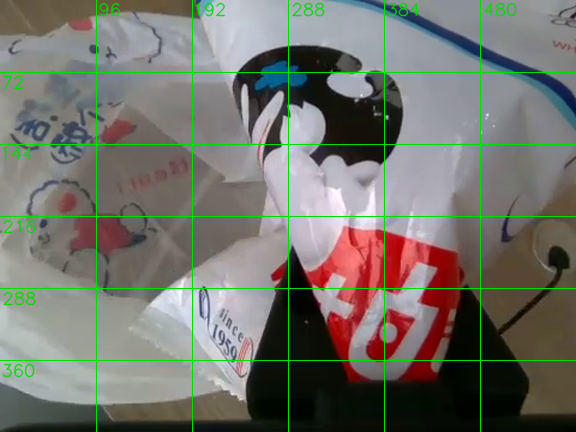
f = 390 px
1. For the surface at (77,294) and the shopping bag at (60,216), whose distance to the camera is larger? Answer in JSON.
{"answer": "shopping bag at (60,216)"}
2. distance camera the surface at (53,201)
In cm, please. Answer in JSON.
{"answer_cm": 33.1}
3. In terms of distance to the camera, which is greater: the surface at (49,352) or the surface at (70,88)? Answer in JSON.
{"answer": "surface at (70,88)"}
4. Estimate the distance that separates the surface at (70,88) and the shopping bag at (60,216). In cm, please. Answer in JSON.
{"answer_cm": 10.3}
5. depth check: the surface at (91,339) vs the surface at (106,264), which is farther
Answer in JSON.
{"answer": "surface at (106,264)"}
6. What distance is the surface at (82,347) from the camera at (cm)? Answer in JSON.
{"answer_cm": 21.6}
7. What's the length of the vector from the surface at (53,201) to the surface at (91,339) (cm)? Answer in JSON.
{"answer_cm": 15.9}
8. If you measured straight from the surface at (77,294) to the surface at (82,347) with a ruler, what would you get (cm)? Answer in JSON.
{"answer_cm": 3.5}
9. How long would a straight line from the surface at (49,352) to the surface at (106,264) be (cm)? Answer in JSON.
{"answer_cm": 11.6}
